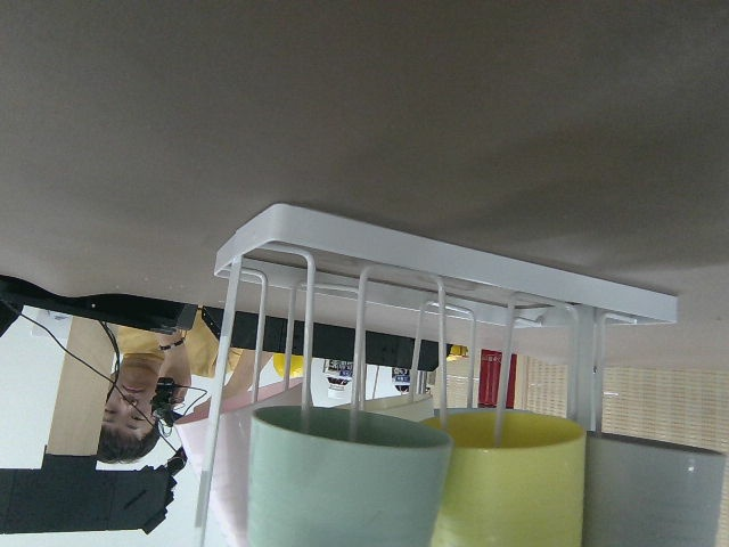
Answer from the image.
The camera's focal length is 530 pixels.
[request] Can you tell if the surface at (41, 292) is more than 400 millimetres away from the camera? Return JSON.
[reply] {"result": true}
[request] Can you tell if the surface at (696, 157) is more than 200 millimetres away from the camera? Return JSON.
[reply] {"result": false}
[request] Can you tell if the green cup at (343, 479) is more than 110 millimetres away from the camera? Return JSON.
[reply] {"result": true}
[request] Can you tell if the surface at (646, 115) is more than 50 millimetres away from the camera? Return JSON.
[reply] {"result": true}
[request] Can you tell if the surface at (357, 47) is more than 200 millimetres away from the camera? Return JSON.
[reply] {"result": false}
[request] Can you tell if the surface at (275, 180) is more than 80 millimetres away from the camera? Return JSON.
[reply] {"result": true}
